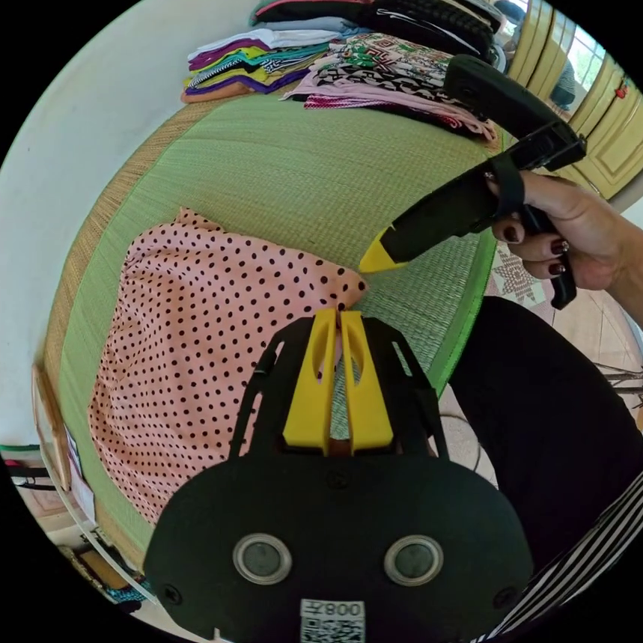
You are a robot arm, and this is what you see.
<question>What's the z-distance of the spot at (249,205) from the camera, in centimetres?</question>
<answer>19.4cm.</answer>
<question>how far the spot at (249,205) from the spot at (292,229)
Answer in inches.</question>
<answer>2.4in.</answer>
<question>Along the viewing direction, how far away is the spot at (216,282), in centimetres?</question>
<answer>18.7cm.</answer>
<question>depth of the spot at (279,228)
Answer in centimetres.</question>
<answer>18.3cm.</answer>
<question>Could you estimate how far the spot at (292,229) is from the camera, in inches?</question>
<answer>7.1in.</answer>
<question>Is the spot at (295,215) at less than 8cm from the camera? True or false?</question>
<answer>False.</answer>
